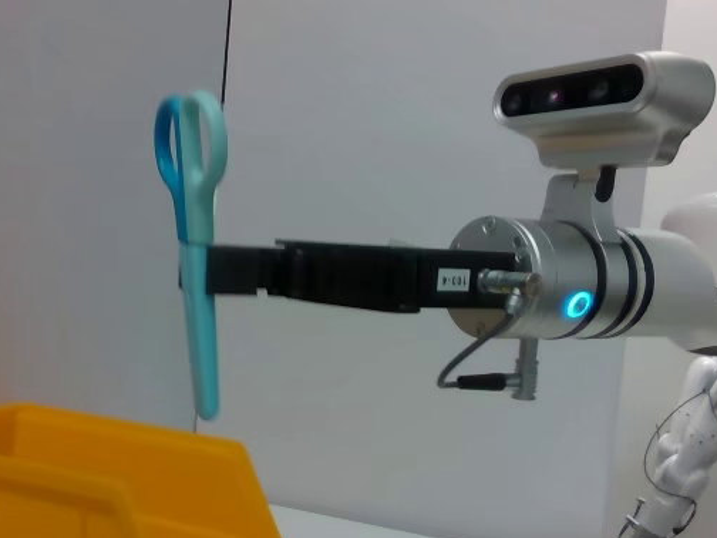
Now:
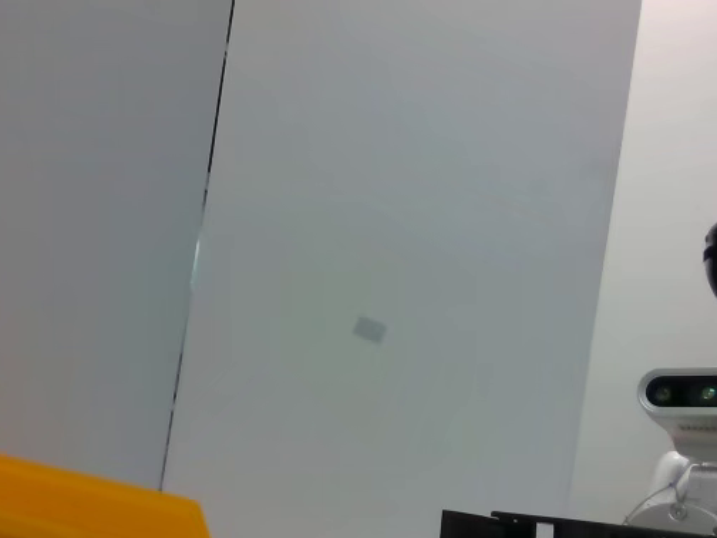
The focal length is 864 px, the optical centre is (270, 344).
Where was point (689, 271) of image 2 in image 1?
[715, 170]
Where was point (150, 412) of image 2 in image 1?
[180, 351]
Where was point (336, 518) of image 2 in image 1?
[377, 448]
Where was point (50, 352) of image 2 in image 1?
[76, 296]
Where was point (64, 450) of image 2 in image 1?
[98, 396]
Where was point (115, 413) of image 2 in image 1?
[146, 355]
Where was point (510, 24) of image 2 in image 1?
out of view
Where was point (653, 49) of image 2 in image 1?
out of view
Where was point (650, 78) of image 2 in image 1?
out of view
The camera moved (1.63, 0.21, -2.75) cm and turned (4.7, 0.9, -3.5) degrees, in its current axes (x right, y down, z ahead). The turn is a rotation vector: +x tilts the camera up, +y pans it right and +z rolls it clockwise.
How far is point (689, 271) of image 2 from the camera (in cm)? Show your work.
In image 1: (715, 170)
Lens distortion: small
With the camera's turn undone = (715, 170) rotated by (-4.7, -0.9, 3.5) degrees = (700, 270)
Shift in x = 700 - 689 = 11 px
Pixels from centre = 700 - 270 = 430 px
Depth = (focal length * move right - pixels from centre * move ahead) / shift = (864 * 1.63 - 430 * (-2.75)) / 11 = (1408.32 - (-1182.5)) / 11 = 2590.82 / 11 = 235.5 cm
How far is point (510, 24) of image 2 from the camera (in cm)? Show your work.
In image 1: out of view, so can't triangulate
Depth by eye: about 82.2 cm
